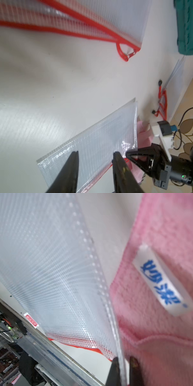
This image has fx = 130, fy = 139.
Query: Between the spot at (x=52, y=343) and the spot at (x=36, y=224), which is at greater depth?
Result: spot at (x=52, y=343)
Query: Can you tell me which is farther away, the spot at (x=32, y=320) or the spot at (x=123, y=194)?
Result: spot at (x=32, y=320)
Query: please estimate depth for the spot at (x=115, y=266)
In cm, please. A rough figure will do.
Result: 6
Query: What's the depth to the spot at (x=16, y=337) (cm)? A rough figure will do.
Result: 39
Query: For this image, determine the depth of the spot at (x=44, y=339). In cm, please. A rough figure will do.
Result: 28
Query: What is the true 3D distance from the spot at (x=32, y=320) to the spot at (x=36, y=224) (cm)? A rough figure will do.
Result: 24
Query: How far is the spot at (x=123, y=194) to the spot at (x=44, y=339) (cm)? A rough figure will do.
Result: 29
